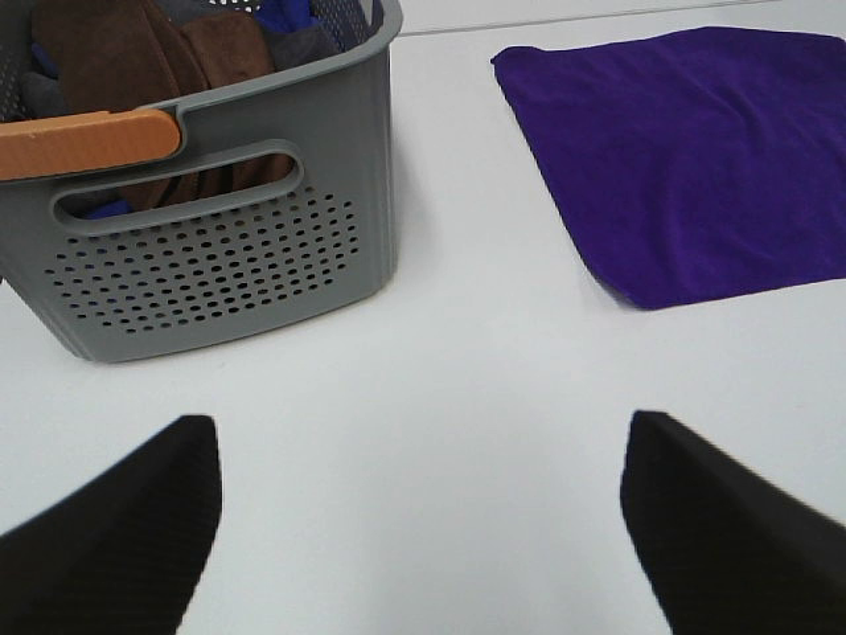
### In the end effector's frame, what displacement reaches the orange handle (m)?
Left: 0.141 m; up: 0.031 m; forward: 0.188 m

